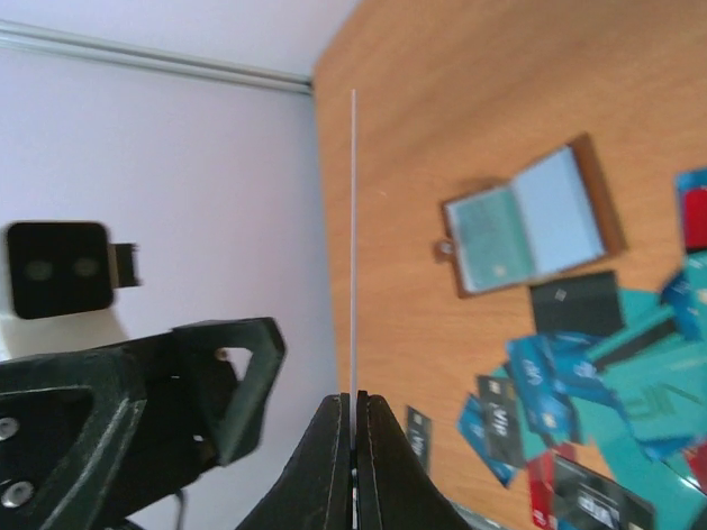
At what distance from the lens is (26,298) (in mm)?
179

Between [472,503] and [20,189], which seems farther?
[20,189]

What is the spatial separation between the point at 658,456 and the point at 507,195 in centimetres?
23.7

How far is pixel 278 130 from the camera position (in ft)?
2.83

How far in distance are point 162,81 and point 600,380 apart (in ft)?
2.61

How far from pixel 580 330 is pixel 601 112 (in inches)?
6.89

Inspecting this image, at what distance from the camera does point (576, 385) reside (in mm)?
367

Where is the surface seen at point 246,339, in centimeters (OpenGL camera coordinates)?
(-4.1, -2.9, -17.1)

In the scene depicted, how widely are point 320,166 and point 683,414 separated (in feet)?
2.15

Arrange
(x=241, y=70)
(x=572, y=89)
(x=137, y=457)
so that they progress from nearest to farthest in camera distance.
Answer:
(x=137, y=457) < (x=572, y=89) < (x=241, y=70)

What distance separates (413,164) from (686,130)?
1.019ft

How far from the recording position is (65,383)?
0.13 meters

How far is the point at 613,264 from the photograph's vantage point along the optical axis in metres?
0.34

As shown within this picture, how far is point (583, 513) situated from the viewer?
14.31 inches

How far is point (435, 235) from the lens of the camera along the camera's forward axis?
529mm

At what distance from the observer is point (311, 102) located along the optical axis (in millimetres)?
910

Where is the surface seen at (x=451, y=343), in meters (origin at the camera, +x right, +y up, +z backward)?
(0.112, -0.090, -0.508)

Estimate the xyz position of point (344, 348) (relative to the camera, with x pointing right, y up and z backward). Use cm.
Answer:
(-1.5, -14.1, -74.8)

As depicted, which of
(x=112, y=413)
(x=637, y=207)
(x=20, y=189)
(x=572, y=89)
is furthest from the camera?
(x=20, y=189)

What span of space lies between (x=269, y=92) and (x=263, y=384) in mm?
810

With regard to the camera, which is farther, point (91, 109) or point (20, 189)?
point (91, 109)

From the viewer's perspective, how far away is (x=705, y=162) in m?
0.28
